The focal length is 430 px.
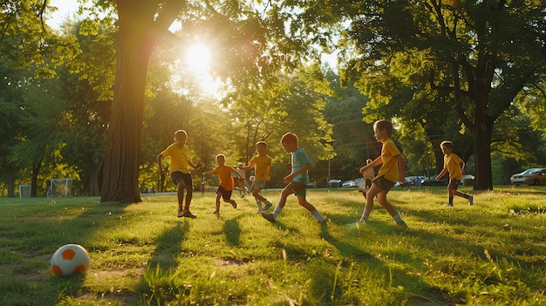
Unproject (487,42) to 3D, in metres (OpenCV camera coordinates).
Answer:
(8.45, -4.35, 16.95)

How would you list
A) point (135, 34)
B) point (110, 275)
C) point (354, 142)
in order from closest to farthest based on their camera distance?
point (110, 275), point (135, 34), point (354, 142)

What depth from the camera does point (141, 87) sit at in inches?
555

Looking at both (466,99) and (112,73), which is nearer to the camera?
(112,73)

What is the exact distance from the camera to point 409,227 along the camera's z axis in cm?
706

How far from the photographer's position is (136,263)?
465 cm

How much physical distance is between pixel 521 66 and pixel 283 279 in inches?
801

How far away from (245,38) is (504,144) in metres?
35.2

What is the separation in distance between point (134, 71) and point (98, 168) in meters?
23.4

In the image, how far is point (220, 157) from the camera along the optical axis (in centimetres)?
1073

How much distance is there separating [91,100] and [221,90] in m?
18.5

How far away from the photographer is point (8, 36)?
1672 centimetres

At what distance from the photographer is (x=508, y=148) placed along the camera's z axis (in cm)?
4188

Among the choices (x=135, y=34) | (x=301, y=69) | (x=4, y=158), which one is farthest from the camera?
(x=4, y=158)

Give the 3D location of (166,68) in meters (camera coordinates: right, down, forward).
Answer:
(-5.00, -3.96, 20.19)

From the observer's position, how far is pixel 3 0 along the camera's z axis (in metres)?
15.9

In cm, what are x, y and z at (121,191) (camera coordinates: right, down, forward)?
(-471, 120, 1344)

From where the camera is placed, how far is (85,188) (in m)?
43.5

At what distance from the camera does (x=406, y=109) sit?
2498 cm

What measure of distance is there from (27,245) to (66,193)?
29124mm

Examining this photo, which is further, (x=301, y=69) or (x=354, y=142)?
(x=354, y=142)

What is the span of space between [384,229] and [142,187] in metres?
55.4

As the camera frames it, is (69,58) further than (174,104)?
No
